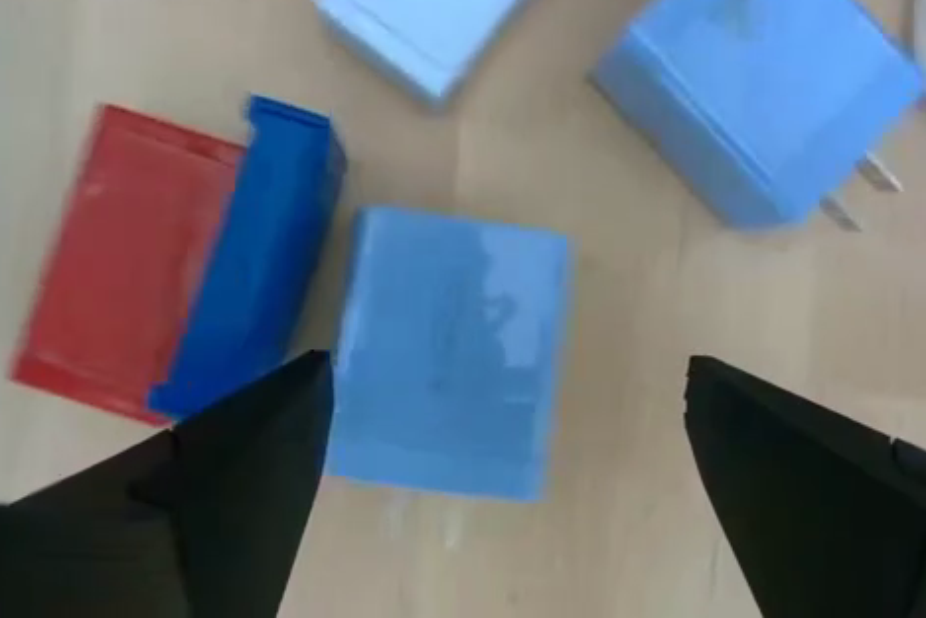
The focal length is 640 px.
To slide the light blue block at (451, 352) away from the blue plug adapter at (757, 68), which way should I push it, left or right, from the camera's view?

Left

Is the blue plug adapter at (757, 68) most distant from the left or right edge of the photo?

Left

